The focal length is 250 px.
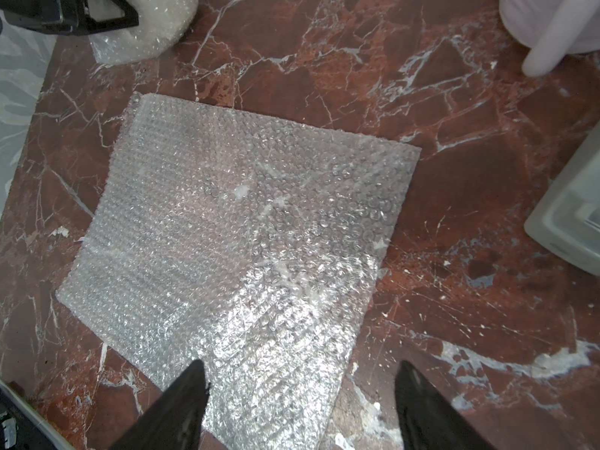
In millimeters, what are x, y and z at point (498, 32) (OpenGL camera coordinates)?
(166, 150, -214)

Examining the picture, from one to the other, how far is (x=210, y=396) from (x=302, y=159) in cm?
24.4

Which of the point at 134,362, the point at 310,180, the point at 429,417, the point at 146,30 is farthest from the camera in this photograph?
the point at 146,30

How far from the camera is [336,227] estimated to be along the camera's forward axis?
23.7 centimetres

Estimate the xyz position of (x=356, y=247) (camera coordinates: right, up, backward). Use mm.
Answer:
(50, -19, -227)

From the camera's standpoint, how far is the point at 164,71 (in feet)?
1.218

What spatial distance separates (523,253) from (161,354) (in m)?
0.355

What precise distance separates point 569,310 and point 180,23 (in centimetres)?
49.3

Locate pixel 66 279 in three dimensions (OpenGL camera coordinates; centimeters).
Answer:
(-35.2, -7.7, -37.7)

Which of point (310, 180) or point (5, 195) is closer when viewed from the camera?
point (310, 180)

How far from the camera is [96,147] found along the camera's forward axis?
0.404 meters

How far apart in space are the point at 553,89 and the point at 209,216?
12.84 inches

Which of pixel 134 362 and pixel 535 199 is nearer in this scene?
pixel 535 199

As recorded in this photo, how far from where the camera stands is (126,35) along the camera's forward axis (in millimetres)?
332

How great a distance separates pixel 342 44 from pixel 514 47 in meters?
0.149

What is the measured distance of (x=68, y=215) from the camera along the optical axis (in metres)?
0.402

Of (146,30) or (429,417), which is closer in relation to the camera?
(429,417)

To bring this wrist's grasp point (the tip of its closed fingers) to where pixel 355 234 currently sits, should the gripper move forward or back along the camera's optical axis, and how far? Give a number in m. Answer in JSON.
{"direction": "forward", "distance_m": 0.134}

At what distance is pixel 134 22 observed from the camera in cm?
31.6

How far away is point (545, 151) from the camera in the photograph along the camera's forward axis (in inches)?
7.43

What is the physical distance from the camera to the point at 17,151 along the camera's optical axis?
53.6cm

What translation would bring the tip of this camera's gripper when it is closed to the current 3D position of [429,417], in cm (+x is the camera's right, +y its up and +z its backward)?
(3.6, 0.2, 2.5)

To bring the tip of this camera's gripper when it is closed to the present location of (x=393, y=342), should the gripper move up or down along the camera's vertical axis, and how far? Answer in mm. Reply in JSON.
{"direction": "down", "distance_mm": 38}

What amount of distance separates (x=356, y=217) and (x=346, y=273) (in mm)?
48

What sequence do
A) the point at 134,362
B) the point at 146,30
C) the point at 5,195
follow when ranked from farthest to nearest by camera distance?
the point at 5,195
the point at 146,30
the point at 134,362

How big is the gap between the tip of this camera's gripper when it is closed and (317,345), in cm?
13.9

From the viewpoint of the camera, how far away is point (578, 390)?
6.37 inches
